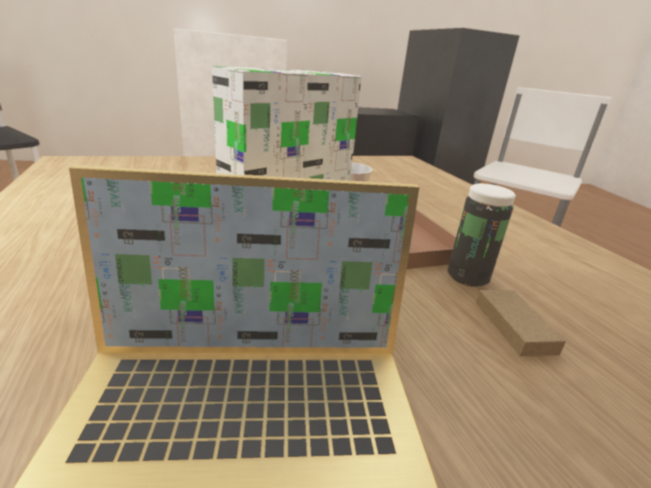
Input: The surface at (305, 250) — depth, in cm? Just the number.
Output: 38.2
Input: Depth to the jar at (480, 234), please. Answer in cm. Just the number.
Output: 56.7
Input: Estimate the distance from the camera to the box at (520, 324). Answer in cm. Just the number.
Output: 49.0
Input: How far back from the lens is the surface at (298, 244), in cm? Just the number.
Output: 37.9
Input: Need depth of the surface at (238, 262) from the camera. Answer in cm. Just the number.
Output: 38.0
Input: Quick one: how much further out is the surface at (548, 185) than the laptop at (238, 336), in cm? Just the number.
Output: 137.6
Input: Please tell me the depth of the surface at (570, 104) as seen from the camera. Answer in cm. Just the number.
Output: 188.9
Input: How far from the camera would you say the surface at (300, 271) is, in cm? Just the number.
Output: 39.0
